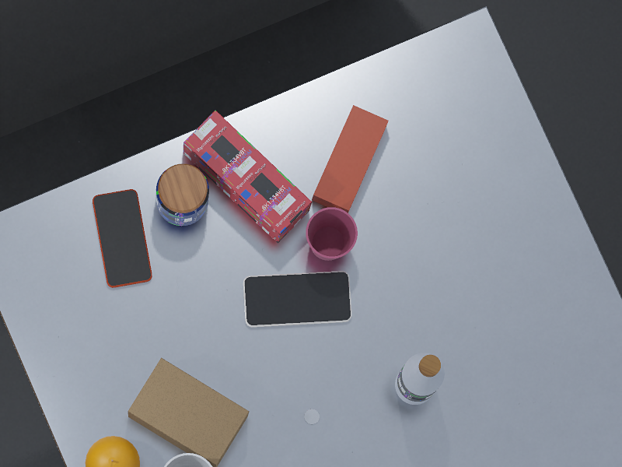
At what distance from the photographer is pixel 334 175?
4.036 metres

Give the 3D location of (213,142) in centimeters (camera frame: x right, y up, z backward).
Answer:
(-14.5, 13.5, -399.6)

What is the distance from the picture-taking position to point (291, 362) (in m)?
4.025

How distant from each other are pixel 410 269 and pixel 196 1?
2.358 ft

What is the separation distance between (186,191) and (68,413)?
375 millimetres

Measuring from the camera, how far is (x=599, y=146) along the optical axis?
4.903 metres

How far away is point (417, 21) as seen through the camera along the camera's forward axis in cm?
492.5

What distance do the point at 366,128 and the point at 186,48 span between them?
830mm

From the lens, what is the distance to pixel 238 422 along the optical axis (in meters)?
3.925

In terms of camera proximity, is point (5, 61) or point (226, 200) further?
point (5, 61)

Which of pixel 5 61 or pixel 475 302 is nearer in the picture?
pixel 475 302

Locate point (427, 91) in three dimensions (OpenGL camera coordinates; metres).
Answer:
(0.178, 0.217, -4.110)

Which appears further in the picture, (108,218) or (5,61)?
(5,61)

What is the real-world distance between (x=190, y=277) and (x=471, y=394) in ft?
1.495

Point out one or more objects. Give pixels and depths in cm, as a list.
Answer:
- block [350,159]: 404.1 cm
- box [246,176]: 399.0 cm

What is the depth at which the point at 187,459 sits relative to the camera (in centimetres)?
390.8

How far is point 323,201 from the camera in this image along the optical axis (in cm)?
404.5

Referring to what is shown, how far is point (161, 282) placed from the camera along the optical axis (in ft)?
13.237
